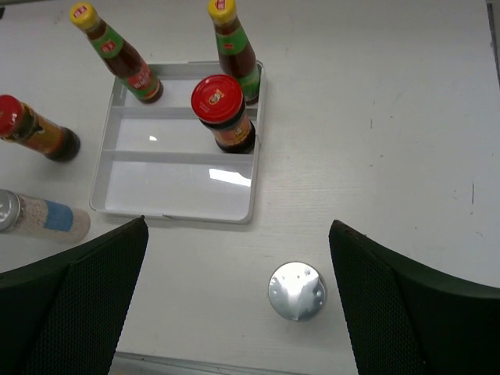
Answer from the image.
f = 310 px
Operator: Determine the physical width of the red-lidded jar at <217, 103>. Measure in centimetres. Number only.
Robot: 5.8
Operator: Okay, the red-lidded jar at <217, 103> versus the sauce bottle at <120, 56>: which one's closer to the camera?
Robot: red-lidded jar
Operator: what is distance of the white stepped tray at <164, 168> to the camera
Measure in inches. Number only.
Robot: 20.6
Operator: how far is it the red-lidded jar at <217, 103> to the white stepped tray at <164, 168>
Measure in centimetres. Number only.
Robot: 19.1
